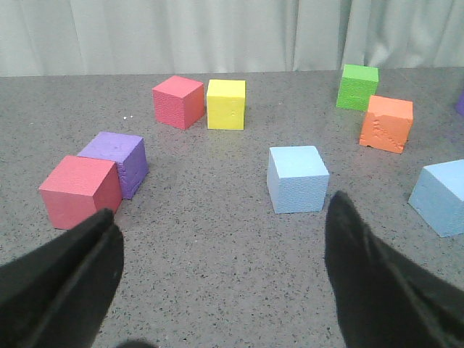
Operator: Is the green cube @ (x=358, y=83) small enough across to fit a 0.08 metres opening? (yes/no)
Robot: Yes.
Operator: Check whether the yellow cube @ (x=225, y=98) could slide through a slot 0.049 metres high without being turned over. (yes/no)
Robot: No.
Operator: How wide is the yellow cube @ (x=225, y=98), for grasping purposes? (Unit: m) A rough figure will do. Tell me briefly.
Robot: Approximately 0.06 metres.
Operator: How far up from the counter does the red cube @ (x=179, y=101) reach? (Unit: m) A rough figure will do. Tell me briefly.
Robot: I'd say 0.06 metres.
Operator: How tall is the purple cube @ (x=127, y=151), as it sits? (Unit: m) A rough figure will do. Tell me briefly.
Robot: I'd say 0.06 metres.
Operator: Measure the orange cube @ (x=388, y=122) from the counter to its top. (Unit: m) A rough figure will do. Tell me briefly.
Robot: It's 0.06 metres tall.
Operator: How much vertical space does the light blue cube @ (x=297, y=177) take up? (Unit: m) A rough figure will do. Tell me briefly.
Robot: It stands 0.06 metres high.
